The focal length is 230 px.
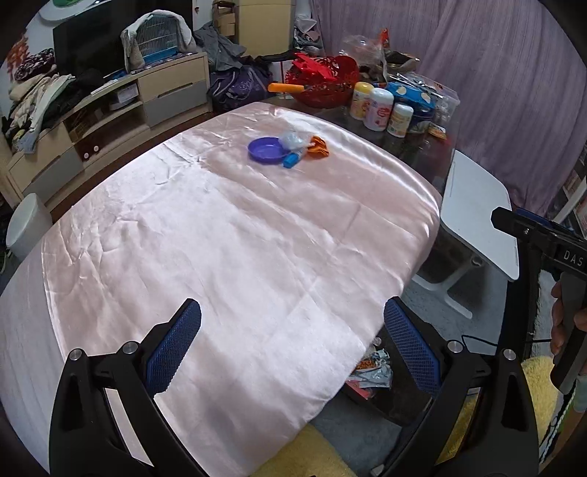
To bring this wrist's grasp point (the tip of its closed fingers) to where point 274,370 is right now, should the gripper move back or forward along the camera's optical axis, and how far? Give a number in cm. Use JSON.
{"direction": "forward", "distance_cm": 5.9}

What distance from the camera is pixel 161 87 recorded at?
99.9 cm

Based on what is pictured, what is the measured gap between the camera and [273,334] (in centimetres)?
21.3

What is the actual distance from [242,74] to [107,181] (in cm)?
143.6

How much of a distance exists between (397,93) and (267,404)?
24.85 inches

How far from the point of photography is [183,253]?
0.853 ft

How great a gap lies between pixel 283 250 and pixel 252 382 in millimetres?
157

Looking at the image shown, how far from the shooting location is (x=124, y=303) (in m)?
0.21

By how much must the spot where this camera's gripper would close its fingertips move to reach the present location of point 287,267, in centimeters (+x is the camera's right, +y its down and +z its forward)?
(-0.7, 0.1, 12.9)

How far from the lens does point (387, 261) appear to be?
0.27 m

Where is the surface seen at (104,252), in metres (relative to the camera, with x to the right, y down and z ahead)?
(-0.281, 0.025, 0.246)

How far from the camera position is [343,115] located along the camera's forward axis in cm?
54.0

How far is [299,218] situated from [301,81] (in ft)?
1.46

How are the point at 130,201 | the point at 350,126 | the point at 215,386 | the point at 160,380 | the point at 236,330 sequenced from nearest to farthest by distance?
1. the point at 160,380
2. the point at 215,386
3. the point at 236,330
4. the point at 130,201
5. the point at 350,126

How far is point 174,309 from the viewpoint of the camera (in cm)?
21.6

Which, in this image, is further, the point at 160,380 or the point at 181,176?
the point at 181,176

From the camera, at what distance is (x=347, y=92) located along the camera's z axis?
485mm

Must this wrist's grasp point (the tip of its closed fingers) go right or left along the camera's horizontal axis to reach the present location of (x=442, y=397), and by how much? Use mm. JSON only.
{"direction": "right", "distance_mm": 43}

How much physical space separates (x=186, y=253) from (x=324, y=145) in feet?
0.97

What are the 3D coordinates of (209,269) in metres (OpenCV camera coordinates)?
(-0.099, 0.038, 0.251)

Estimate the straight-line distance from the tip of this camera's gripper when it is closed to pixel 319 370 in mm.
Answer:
117

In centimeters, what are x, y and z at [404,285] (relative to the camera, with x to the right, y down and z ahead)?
(14.0, 6.2, 25.8)

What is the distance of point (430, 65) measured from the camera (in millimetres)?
1016

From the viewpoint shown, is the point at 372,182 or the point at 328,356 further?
the point at 372,182

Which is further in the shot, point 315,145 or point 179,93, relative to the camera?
point 179,93

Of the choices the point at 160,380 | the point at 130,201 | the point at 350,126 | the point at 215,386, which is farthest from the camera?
the point at 350,126

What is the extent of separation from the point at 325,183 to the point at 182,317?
0.30m
